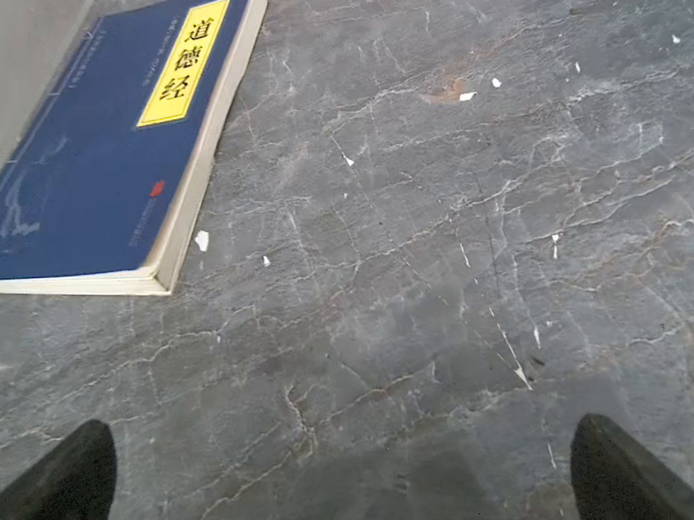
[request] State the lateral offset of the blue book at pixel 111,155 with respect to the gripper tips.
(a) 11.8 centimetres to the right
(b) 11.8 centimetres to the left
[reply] b
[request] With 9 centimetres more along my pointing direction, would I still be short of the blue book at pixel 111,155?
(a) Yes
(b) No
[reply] a
